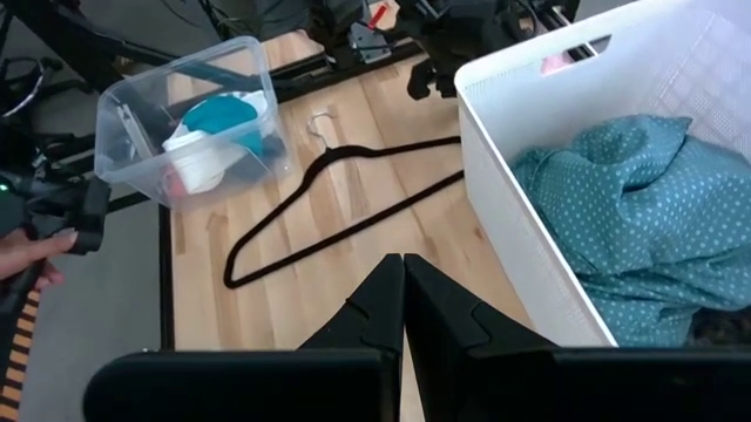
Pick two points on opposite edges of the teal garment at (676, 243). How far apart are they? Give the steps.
Real size ≈ 20.1 cm
Opposite edges: (604, 123), (716, 309)
Apparent size = √((716 − 604)² + (309 − 123)²) = 217 px
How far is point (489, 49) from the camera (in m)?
0.409
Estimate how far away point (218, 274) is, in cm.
55.7
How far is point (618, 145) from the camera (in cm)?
37.2
